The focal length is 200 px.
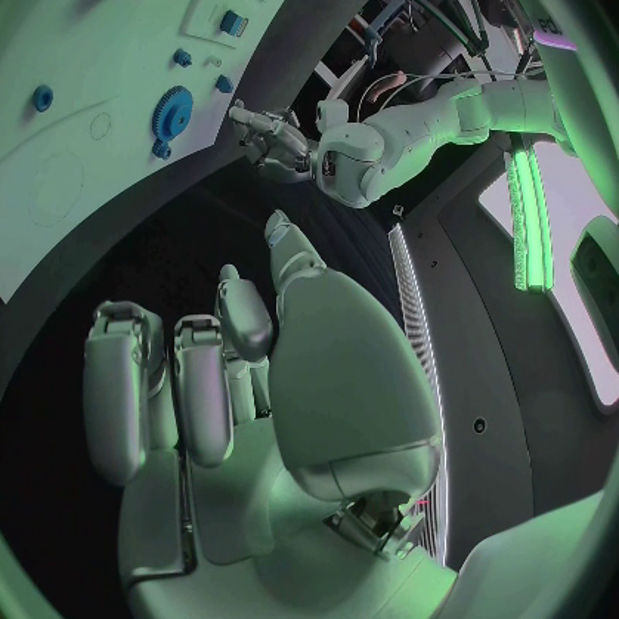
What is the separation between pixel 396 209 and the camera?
2667mm

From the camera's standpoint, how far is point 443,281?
1658mm

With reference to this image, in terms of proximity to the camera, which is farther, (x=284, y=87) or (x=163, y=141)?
(x=284, y=87)

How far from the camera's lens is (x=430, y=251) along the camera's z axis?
198.5 cm

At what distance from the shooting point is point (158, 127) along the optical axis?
0.146 metres

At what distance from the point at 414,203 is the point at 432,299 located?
1.569 metres

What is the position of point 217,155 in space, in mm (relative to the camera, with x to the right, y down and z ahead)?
(-206, -287, 375)

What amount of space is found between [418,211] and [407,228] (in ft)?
0.935

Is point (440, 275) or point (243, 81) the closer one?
point (243, 81)

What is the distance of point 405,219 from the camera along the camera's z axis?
2702mm

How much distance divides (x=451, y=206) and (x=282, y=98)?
250.2 centimetres

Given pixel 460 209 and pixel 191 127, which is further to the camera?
pixel 460 209

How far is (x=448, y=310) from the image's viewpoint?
148.0cm

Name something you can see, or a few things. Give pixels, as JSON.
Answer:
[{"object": "board", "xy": [19, 167]}]

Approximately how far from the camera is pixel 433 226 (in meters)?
2.130

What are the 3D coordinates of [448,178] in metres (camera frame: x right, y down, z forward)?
(2.126, -1.528, 2.357)

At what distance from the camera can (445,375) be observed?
4.058ft

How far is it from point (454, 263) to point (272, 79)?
1.981 metres
